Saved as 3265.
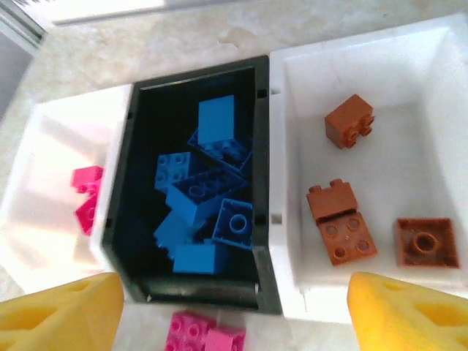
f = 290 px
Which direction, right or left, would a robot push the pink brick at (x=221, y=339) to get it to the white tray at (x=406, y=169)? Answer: Right.
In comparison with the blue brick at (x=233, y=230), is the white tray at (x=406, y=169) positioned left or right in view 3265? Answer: Right.
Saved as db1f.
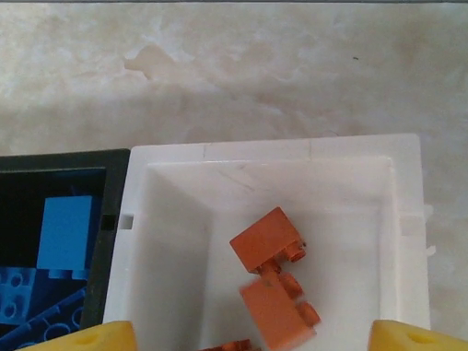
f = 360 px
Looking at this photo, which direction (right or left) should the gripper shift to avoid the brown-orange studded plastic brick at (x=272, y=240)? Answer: Left.
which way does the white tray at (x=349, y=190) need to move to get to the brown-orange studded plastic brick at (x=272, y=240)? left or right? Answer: Left.
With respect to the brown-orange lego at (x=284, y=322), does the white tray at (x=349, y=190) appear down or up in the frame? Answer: Up.
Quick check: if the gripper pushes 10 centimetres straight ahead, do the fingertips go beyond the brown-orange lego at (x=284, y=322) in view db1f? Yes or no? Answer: Yes.
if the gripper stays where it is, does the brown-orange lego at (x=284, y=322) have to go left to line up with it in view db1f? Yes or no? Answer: Yes.
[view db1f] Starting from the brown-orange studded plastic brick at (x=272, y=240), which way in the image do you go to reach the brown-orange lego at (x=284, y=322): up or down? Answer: Down.
